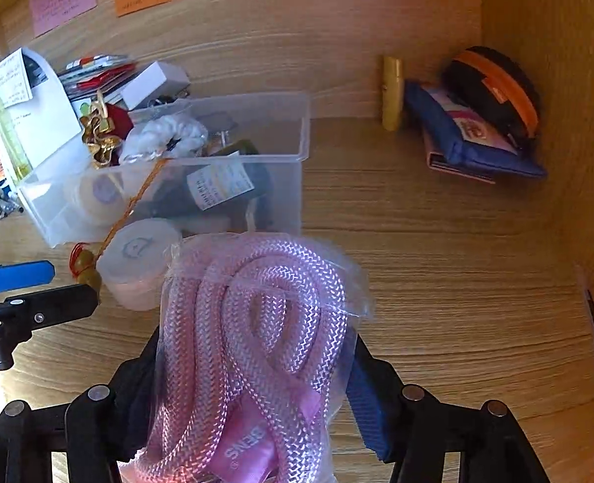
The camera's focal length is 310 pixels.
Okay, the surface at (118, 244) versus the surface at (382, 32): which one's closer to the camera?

the surface at (118, 244)

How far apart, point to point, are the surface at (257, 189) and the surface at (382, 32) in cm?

32.2 centimetres

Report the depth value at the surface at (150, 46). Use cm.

34.7 centimetres

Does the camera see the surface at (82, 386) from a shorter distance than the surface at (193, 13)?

yep

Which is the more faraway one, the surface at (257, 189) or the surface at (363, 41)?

the surface at (363, 41)

